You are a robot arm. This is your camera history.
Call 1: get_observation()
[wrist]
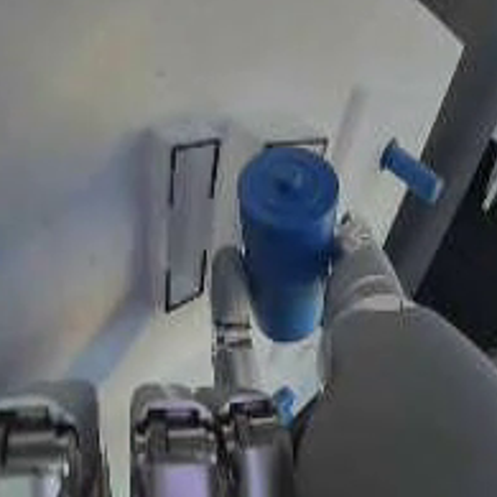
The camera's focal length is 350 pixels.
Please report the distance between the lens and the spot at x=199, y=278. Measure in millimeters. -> 139 millimetres
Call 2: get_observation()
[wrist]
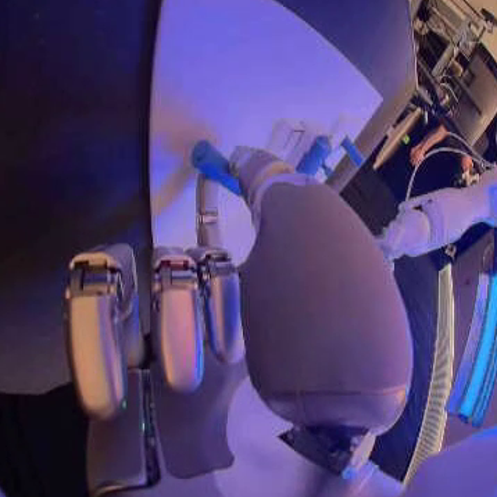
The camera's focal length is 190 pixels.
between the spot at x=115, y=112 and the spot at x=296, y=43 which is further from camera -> the spot at x=296, y=43
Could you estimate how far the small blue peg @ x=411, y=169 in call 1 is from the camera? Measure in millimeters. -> 209 millimetres
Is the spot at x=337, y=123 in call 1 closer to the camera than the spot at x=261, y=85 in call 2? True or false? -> false
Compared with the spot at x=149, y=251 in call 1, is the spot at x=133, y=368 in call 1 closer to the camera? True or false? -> false
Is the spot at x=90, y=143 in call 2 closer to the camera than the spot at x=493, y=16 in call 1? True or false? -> true
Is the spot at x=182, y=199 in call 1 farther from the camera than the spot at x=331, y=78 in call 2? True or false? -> false
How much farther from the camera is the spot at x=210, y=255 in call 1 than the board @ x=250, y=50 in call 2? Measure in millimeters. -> 55 millimetres
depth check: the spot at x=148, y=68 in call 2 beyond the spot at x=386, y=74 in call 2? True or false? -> false
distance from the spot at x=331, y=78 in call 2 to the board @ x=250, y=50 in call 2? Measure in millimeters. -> 103 millimetres
